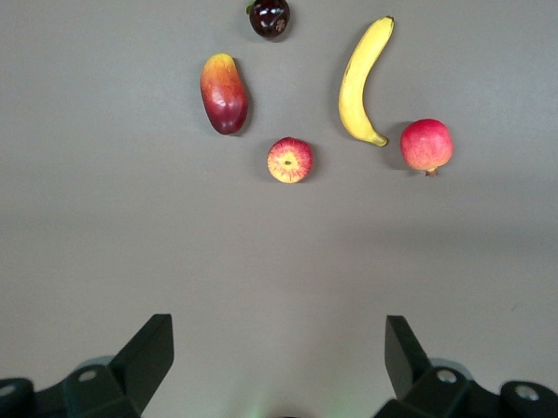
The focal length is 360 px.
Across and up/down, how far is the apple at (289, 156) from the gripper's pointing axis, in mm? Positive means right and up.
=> -8, 91
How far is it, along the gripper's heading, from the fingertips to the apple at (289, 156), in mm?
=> 389
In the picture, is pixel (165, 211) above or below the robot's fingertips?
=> above
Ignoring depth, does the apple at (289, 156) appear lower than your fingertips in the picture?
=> no
